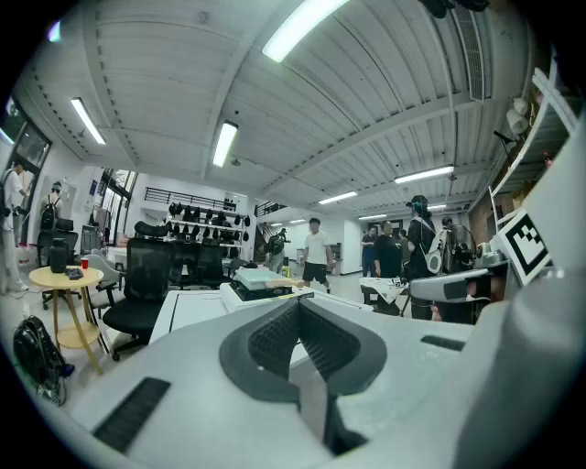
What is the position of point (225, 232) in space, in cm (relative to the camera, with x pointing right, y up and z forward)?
(-159.3, -0.3, 301.7)

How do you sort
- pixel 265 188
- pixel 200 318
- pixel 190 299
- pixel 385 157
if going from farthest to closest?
pixel 265 188
pixel 385 157
pixel 190 299
pixel 200 318

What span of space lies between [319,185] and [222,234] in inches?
109.11

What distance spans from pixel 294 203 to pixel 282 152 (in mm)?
2378

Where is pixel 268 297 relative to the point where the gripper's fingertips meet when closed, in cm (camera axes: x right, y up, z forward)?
(-9.4, -16.5, 32.5)

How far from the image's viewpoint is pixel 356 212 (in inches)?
189.02

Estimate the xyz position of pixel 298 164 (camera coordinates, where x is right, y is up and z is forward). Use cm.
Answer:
(9.7, 144.8, 278.2)

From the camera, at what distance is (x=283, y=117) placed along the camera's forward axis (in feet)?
5.323

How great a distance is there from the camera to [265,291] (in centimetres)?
45.6

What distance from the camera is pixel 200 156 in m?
2.359

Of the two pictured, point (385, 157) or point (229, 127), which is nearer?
point (229, 127)

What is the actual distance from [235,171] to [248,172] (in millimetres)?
324

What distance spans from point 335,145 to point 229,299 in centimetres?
254.3

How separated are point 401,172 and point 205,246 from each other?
4230 mm

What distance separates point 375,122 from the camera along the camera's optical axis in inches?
58.36

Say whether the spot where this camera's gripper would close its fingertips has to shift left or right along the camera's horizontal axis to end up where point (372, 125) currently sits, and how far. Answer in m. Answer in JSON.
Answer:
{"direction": "right", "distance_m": 1.111}

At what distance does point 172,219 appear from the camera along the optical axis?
2.303 metres

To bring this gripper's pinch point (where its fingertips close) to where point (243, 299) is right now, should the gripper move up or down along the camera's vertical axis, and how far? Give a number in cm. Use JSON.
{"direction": "down", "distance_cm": 15.5}

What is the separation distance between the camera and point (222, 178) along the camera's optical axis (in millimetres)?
3440

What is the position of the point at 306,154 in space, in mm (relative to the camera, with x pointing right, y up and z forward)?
(226, 1487, 2436)

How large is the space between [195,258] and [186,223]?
3.503ft

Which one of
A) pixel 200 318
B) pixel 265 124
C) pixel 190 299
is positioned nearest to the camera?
pixel 200 318

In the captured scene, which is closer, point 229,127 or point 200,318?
point 200,318

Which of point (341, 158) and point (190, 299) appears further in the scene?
point (341, 158)

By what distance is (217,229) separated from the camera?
284.5cm

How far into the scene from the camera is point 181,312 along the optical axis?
35.8 centimetres

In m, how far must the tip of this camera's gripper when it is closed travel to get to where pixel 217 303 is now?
0.560
